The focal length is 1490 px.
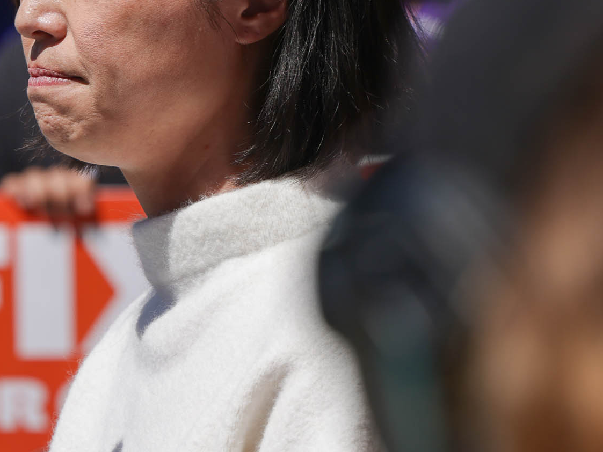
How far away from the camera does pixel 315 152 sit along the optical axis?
1.69 m

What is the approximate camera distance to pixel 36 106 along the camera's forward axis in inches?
65.6

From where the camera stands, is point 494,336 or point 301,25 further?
point 301,25

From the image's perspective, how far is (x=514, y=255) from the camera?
58 cm

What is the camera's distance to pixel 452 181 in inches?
24.0

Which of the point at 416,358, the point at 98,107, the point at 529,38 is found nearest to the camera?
the point at 529,38

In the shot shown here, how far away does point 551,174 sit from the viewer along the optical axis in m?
0.56

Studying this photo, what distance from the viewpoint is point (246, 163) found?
1700mm

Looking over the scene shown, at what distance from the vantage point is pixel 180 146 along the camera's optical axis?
1698 millimetres

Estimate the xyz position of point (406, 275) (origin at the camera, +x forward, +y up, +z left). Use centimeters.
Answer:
(66, -2, -5)

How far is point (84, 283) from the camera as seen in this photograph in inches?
143

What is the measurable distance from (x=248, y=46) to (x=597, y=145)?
119 centimetres

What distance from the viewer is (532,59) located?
572mm

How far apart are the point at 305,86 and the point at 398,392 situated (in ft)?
3.33

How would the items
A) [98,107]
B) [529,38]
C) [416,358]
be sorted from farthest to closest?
[98,107] > [416,358] > [529,38]

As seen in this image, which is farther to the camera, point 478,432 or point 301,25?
point 301,25

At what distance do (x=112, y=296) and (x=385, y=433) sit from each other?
293 centimetres

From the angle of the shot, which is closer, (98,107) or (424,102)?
(424,102)

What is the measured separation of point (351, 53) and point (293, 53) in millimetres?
71

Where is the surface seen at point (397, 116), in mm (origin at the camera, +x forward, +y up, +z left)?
(1651, 120, -104)

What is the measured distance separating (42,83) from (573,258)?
1.20 m

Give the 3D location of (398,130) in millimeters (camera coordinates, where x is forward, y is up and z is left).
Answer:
(1485, 95, -94)

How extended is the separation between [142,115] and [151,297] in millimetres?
227
